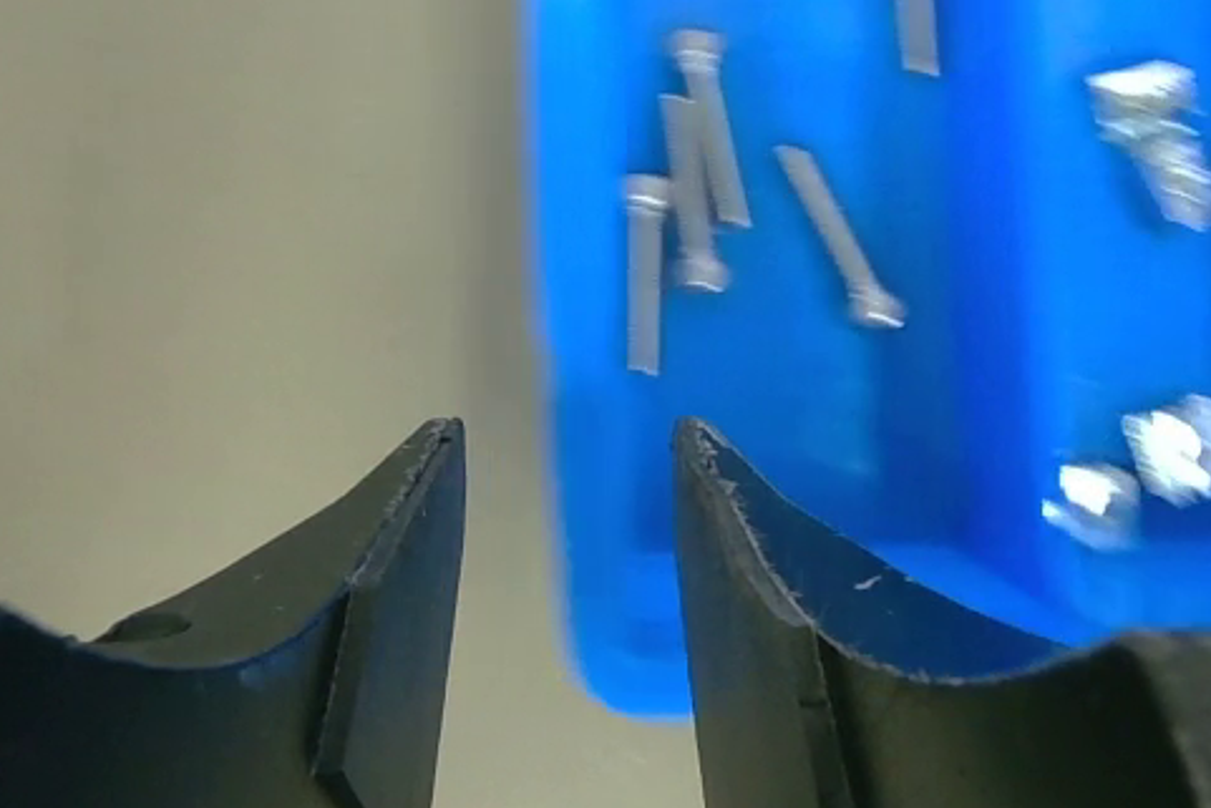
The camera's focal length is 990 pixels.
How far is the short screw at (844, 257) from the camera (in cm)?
23.9
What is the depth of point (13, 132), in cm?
26.2
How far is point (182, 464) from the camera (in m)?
0.256
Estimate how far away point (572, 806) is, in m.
0.247
